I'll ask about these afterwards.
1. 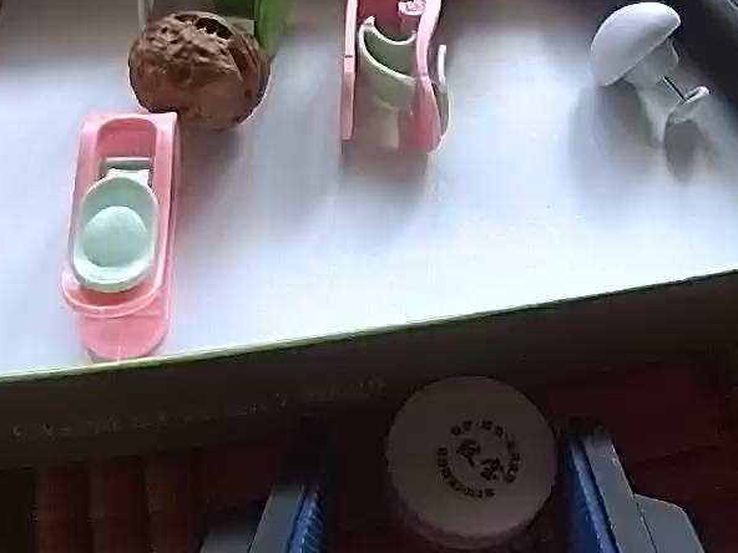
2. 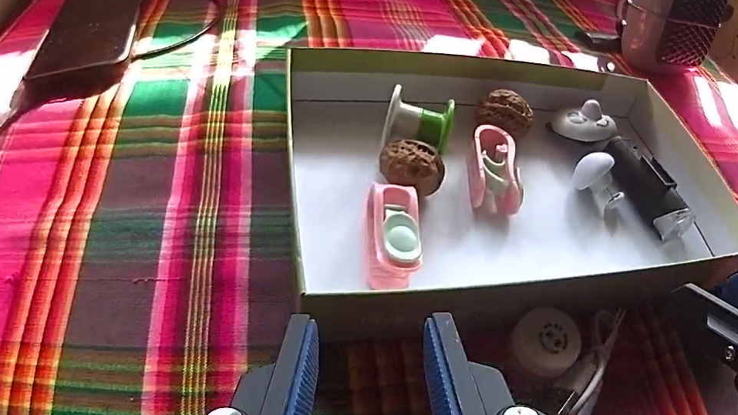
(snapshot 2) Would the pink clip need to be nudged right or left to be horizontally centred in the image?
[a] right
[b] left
b
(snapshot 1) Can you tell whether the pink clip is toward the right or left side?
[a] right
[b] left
b
